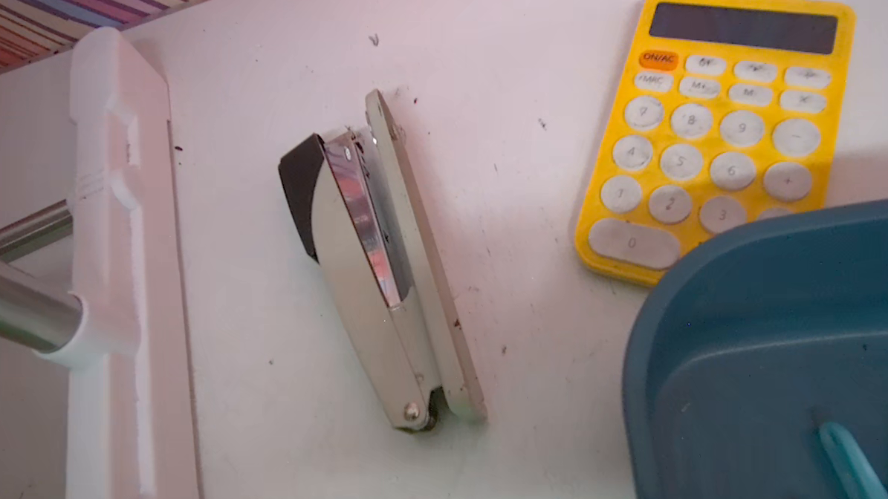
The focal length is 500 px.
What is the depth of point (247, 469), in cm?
21.7
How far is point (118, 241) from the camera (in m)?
0.233
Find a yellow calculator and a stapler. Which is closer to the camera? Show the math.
Yellow calculator: at (718, 138), depth ~ 21.2 cm
Stapler: at (347, 175), depth ~ 23.4 cm
Comparison: 21.2 < 23.4
Answer: yellow calculator
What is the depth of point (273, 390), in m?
0.229
